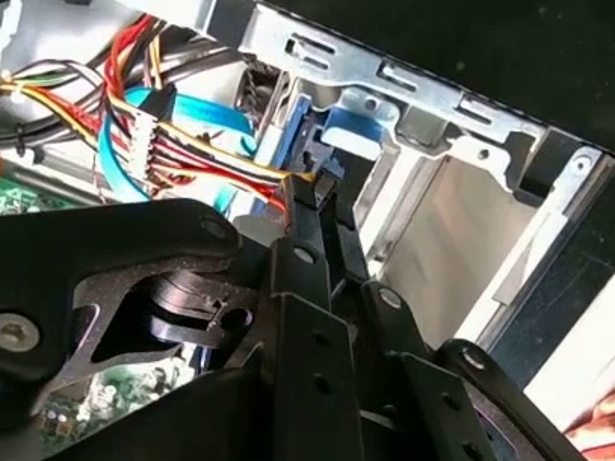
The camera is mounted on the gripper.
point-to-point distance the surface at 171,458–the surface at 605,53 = 14 cm
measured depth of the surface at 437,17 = 14 cm
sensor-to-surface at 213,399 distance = 8 cm
